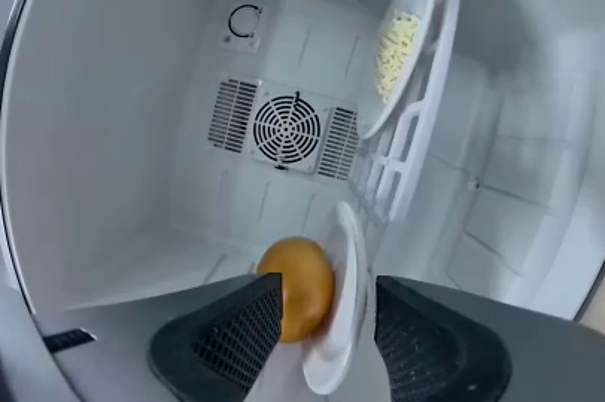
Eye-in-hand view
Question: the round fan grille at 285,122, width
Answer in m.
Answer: 0.077 m wide.

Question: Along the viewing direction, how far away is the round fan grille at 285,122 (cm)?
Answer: Roughly 25.1 cm from the viewpoint.

